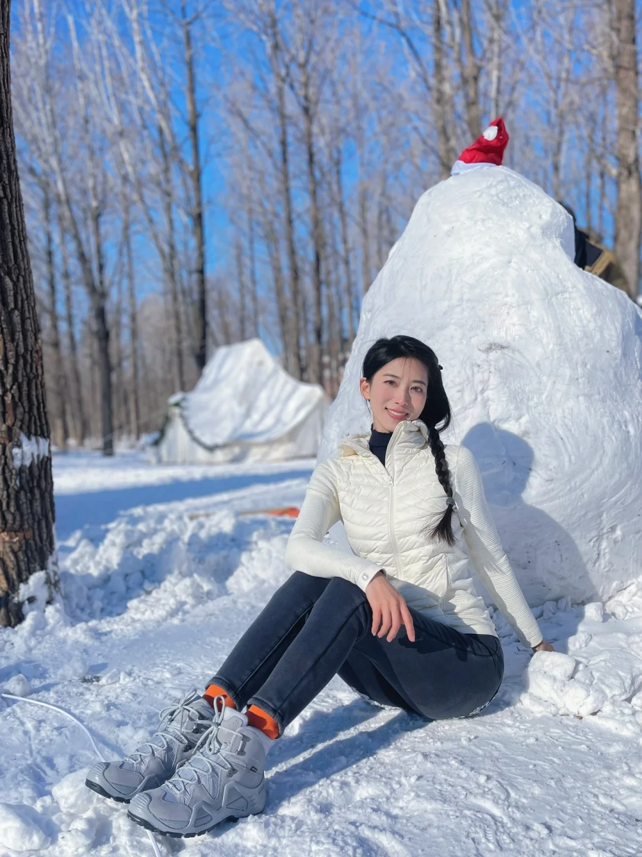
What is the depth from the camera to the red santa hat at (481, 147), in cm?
293.4
